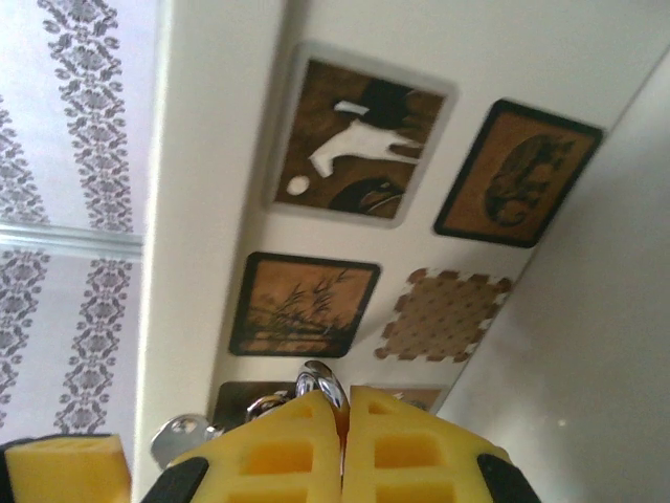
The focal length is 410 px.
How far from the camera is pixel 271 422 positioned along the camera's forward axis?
75mm

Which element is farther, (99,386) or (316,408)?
(99,386)

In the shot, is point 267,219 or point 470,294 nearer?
point 267,219

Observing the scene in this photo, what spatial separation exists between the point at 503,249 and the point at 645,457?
4.5cm

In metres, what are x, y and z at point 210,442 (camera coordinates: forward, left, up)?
(0.068, 0.021, -0.031)

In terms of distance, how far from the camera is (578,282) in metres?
0.086

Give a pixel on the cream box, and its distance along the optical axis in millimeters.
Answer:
[209, 157], 62 millimeters

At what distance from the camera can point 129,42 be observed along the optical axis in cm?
44.0

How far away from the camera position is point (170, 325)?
0.252 feet

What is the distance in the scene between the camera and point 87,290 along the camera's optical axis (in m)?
0.733

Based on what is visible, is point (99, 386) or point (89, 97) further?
point (99, 386)

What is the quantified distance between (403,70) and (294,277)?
0.042 m

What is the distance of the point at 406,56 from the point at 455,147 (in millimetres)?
19

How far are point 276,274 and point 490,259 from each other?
0.158 feet

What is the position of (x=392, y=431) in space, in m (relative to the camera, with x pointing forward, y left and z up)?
(0.072, -0.010, -0.031)

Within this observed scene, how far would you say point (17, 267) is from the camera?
2.323 ft

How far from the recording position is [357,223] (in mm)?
78

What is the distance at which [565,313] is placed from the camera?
8.8 centimetres
